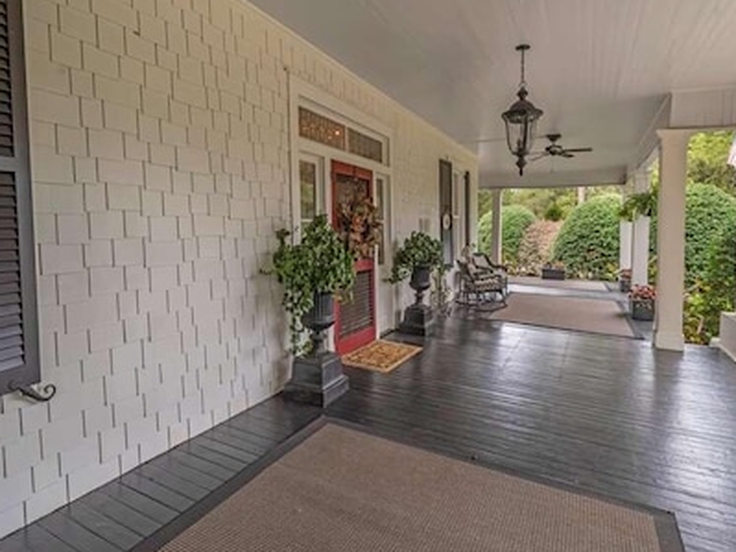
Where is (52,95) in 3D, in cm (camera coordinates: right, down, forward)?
(-144, -84, 199)

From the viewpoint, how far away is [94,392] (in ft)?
7.52

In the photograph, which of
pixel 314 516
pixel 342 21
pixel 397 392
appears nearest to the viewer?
pixel 314 516

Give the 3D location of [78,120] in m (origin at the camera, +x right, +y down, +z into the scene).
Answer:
(-1.38, -0.76, 2.09)

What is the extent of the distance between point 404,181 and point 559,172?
636 centimetres

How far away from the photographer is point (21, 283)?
191 centimetres

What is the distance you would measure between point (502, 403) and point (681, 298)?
277 cm

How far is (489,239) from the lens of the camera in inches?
451

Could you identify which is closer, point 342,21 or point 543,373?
point 342,21

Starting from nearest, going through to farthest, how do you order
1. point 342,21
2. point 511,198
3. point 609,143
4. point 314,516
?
point 314,516
point 342,21
point 609,143
point 511,198

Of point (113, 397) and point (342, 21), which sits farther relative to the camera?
point (342, 21)

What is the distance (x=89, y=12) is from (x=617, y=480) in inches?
142

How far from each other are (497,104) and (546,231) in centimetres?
914

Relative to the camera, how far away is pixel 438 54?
341 cm

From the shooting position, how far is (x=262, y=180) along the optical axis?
320cm

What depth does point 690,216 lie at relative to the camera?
21.2ft

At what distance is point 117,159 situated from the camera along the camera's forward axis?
226 centimetres

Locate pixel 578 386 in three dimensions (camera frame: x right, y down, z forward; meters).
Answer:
(1.80, 0.92, 3.48)

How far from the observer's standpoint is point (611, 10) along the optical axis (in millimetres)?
2578

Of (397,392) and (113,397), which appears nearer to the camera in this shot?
(113,397)

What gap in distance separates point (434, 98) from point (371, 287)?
7.70 ft

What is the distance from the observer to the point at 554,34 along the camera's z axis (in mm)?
2967

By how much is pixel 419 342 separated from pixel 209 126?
3.27 metres
